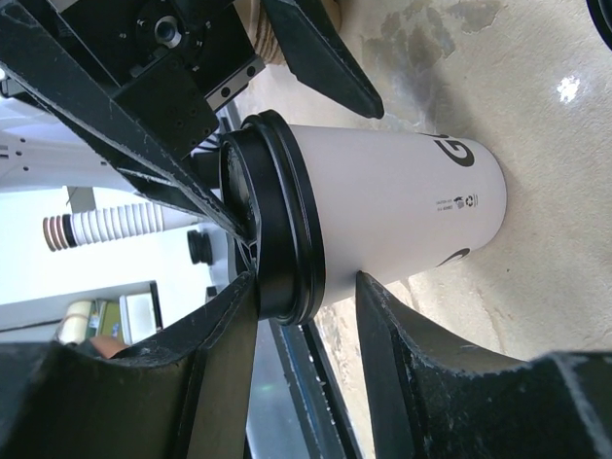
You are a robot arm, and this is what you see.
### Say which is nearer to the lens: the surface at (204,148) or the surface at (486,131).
The surface at (486,131).

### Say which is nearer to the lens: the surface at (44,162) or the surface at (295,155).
The surface at (295,155).

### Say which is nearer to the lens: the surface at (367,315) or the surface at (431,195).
The surface at (367,315).

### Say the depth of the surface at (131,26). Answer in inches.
7.2 inches.

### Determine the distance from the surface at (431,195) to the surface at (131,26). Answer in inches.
6.3 inches.

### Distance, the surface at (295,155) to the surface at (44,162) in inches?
18.0 inches.

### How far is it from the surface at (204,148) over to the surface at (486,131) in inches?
20.2 inches.

